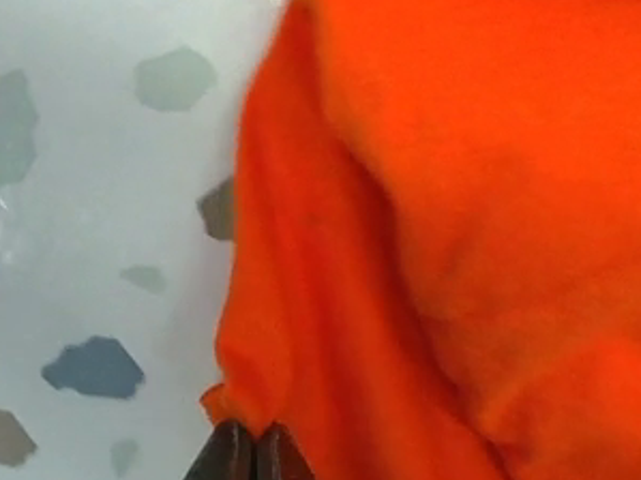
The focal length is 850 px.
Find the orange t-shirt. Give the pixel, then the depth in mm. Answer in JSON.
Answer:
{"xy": [590, 268], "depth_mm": 122}

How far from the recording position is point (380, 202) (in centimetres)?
14.5

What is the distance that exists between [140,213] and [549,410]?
80 millimetres

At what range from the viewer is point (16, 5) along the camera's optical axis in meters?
0.15

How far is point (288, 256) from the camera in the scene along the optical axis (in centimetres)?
14.9

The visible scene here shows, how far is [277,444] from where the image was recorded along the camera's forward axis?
0.13 meters

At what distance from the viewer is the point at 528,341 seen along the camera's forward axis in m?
0.13

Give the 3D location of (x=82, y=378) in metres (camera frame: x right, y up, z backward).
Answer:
(-0.046, -0.026, -0.157)

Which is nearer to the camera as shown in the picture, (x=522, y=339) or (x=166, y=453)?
(x=522, y=339)

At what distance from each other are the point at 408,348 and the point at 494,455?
2.7cm

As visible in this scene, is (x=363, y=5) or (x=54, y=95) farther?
(x=54, y=95)

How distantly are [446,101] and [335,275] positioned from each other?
0.135 feet

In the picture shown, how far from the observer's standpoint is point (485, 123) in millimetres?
118

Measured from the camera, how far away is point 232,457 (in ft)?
0.40

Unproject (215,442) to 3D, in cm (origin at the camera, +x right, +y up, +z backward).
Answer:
(-1.7, -3.2, -12.9)

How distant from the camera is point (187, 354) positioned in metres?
0.16
